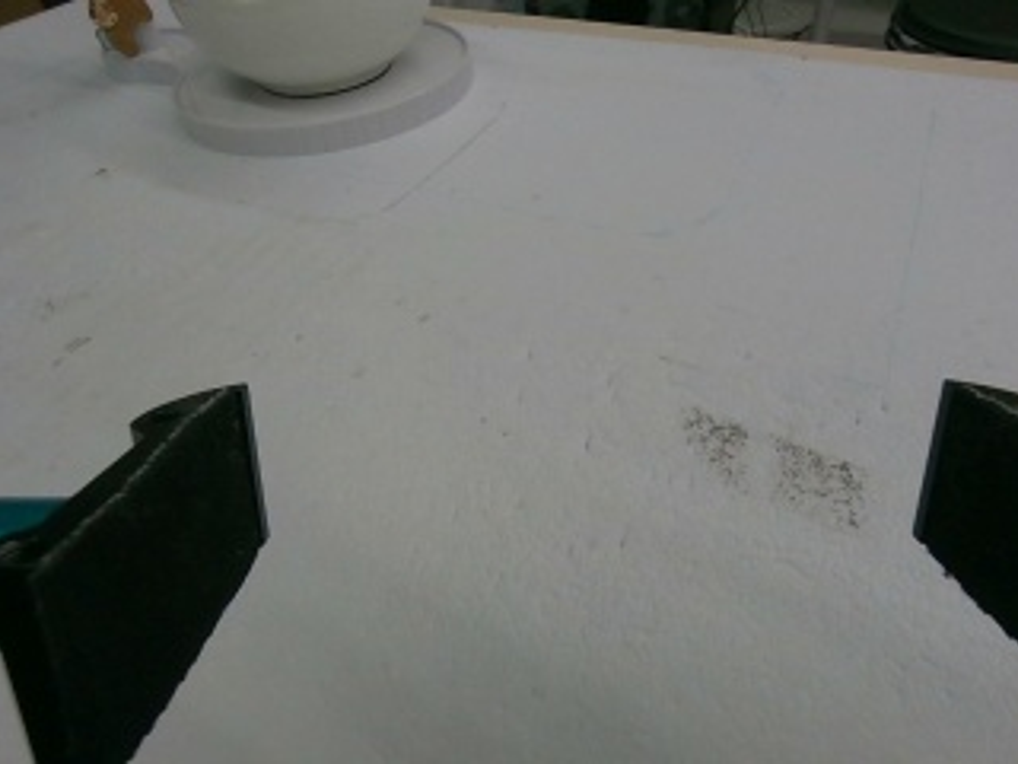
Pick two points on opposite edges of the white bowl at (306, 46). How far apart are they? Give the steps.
Physical span ≈ 10.1 cm
Edge pixels: (198, 47), (405, 47)
Span in pixels = 405 - 198 = 207 px
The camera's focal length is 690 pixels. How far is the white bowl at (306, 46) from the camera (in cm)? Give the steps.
Depth = focal length · physical span / span in pixels = 690 · 10.1 / 207 = 33.7 cm
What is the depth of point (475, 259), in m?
0.269
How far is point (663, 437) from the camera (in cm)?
19.8
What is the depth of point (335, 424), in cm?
21.0
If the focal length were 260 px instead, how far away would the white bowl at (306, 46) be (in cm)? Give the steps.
Depth = focal length · physical span / span in pixels = 260 · 10.1 / 207 = 12.7 cm
